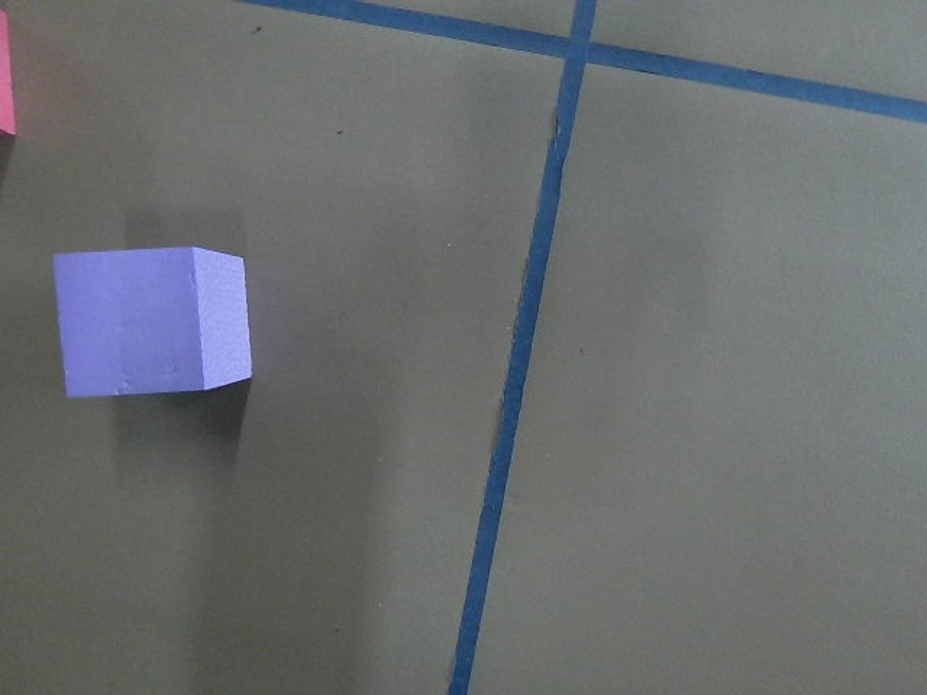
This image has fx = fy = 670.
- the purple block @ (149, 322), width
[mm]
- 83 millimeters
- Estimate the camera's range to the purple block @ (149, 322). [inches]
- 11.0 inches
